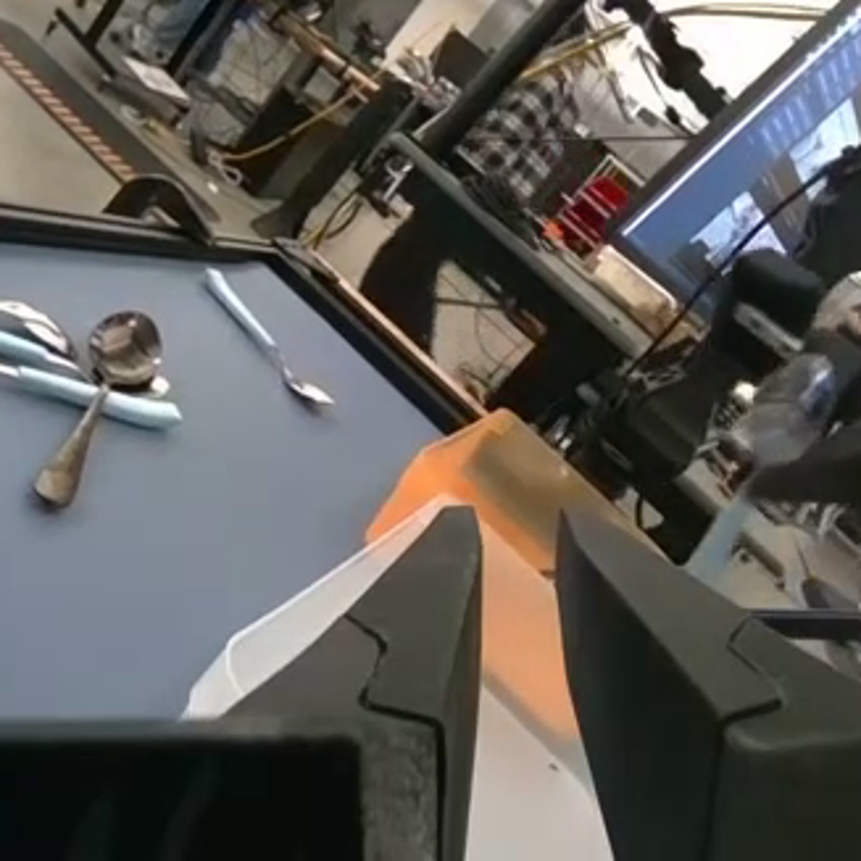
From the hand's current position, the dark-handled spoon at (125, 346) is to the left.
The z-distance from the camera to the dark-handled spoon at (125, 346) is 46.7 cm.
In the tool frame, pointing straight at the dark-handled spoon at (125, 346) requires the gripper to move down.
